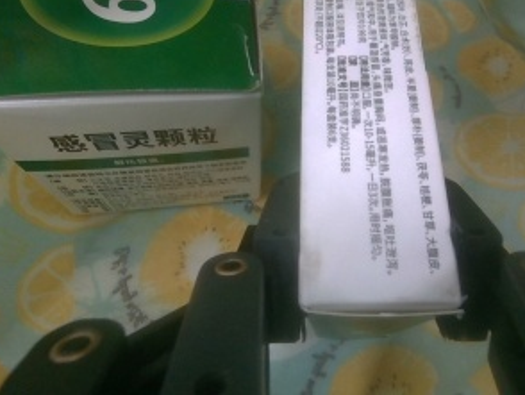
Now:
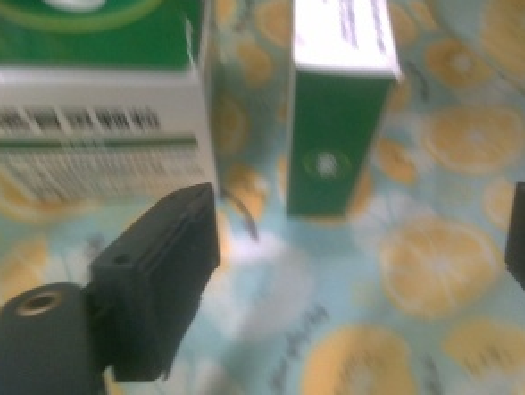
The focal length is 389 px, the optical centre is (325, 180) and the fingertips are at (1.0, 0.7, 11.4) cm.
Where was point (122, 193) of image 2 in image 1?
[166, 203]
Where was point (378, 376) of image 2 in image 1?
out of view
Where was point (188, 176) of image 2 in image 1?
[234, 183]
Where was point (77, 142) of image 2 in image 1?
[130, 158]
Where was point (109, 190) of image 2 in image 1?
[154, 200]
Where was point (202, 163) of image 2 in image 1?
[250, 171]
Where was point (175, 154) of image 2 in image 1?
[225, 165]
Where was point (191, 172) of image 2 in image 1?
[238, 179]
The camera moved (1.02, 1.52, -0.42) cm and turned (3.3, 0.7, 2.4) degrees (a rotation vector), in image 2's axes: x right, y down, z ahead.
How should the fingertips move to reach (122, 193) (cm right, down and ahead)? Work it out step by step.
Same point in image 1: (166, 203)
Lens distortion: small
Corrected for the turn = (166, 203) rotated by (-3.3, -0.7, -2.4) degrees = (161, 233)
Shift in y = 233 − 193 = 40 px
Pixels from centre = 233 − 180 = 53 px
Depth = (focal length × move down − pixels from centre × move ahead) / shift = (389 × 1.52 − 53 × (-0.42)) / 40 = (591.28 − (-22.26)) / 40 = 613.54 / 40 = 15.3 cm
Right of the camera = (x − centre x) × depth / focal length = (122 − 325) × 15.3 / 389 = -8.0 cm
Down from the camera = (y − centre y) × depth / focal length = (193 − 180) × 15.3 / 389 = 0.5 cm
Offset = (right, down, depth) − fingertips = (-8.0, 0.5, 15.3) − (1.0, 0.7, 11.4) = (-9.0, -0.2, 3.9) cm
Between the fingers? no
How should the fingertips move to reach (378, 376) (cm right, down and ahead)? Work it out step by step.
Same point in image 1: out of view, so can't triangulate
Estimated depth ≈ 14.8 cm
Right of the camera = (x − centre x) × depth / focal length = (378 − 325) × 14.8 / 389 = 2.0 cm
Down from the camera = (y − centre y) × depth / focal length = (376 − 180) × 14.8 / 389 = 7.5 cm
Offset = (right, down, depth) − fingertips = (2.0, 7.5, 14.8) − (1.0, 0.7, 11.4) = (1.0, 6.8, 3.4) cm
Between the fingers? no
